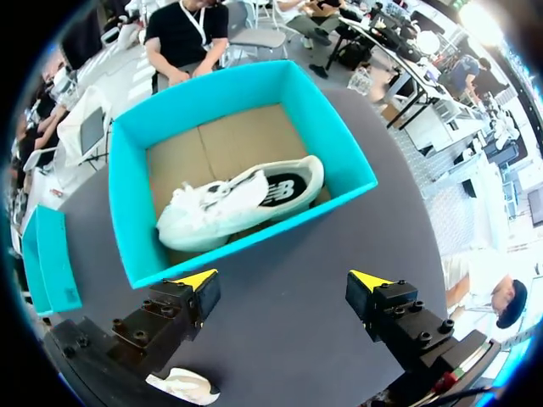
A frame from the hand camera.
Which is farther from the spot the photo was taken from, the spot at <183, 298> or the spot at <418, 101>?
The spot at <418, 101>
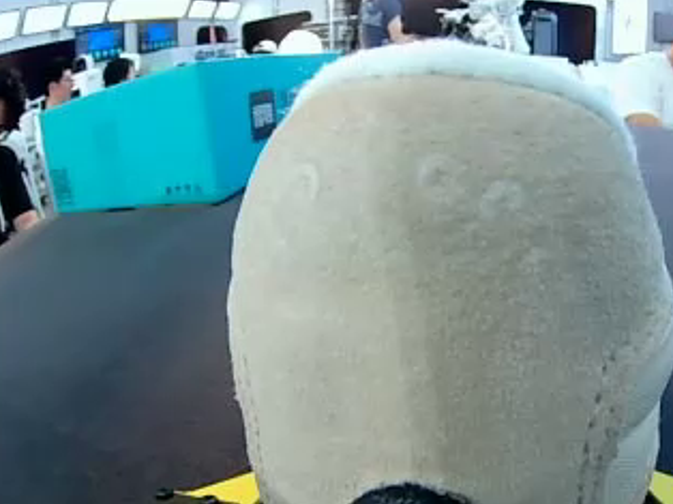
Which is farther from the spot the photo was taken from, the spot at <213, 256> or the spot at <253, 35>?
The spot at <253, 35>
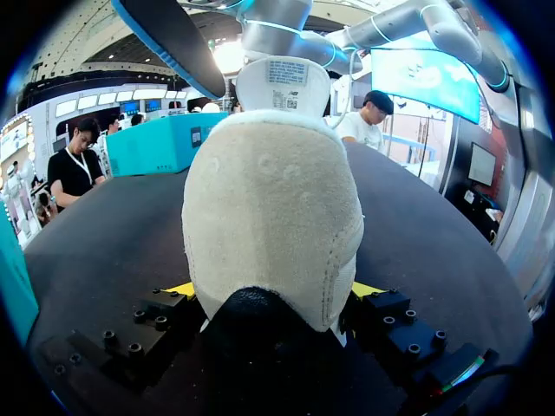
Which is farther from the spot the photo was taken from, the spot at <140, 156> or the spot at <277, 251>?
The spot at <140, 156>
